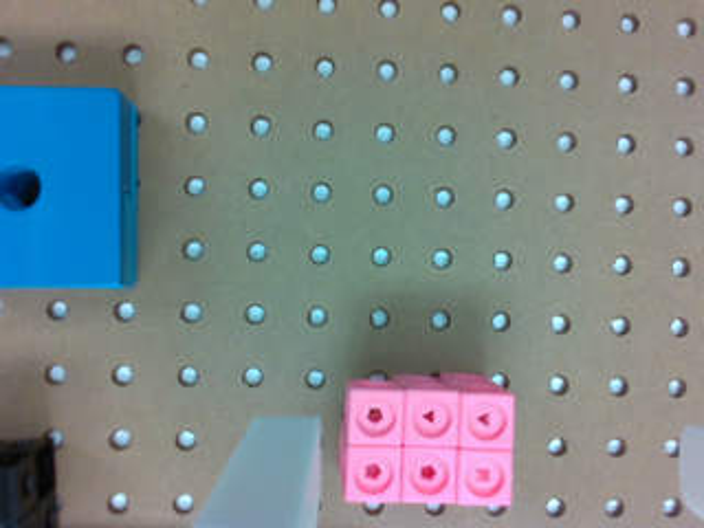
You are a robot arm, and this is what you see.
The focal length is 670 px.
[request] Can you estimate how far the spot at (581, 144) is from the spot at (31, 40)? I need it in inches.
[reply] 8.9 in.
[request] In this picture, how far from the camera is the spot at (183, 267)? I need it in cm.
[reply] 27.0 cm.
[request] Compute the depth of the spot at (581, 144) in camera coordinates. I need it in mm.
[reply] 284 mm.
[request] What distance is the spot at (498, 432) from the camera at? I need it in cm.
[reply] 24.1 cm.
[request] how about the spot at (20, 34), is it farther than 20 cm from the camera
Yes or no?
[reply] Yes.
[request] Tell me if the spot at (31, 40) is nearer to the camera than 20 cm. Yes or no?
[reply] No.
